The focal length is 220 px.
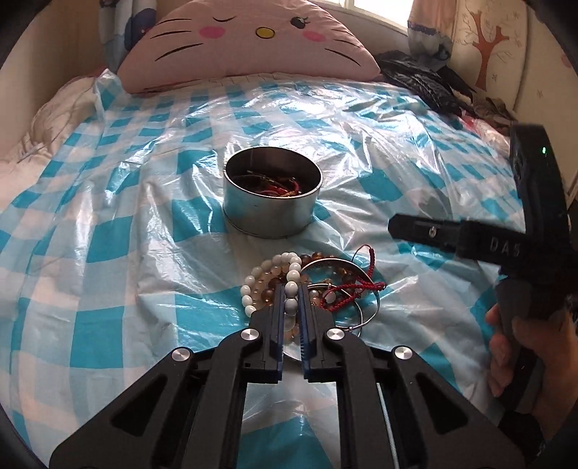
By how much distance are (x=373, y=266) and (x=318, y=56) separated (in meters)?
0.87

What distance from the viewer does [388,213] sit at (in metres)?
0.24

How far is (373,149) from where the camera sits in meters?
0.30

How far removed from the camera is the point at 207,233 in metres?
0.20

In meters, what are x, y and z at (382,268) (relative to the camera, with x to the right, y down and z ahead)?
(0.083, 0.029, 0.180)

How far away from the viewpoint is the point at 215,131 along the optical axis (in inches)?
13.73

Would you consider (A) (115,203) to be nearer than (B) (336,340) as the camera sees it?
No

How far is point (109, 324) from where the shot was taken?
0.404ft

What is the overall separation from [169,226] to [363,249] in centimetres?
19.0

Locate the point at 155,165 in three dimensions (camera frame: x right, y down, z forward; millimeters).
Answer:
(-182, -97, 260)

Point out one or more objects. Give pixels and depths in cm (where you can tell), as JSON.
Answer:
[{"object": "tin", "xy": [272, 202], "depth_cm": 18.2}, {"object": "white bead bracelet", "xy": [292, 288]}]

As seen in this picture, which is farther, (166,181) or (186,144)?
(186,144)

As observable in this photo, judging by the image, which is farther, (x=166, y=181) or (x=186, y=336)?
(x=166, y=181)

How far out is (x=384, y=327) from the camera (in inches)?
5.70

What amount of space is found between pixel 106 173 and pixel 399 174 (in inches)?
16.60

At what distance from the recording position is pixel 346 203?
249 mm

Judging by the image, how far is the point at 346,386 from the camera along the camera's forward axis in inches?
2.09

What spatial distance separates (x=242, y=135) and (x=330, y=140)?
0.15 meters
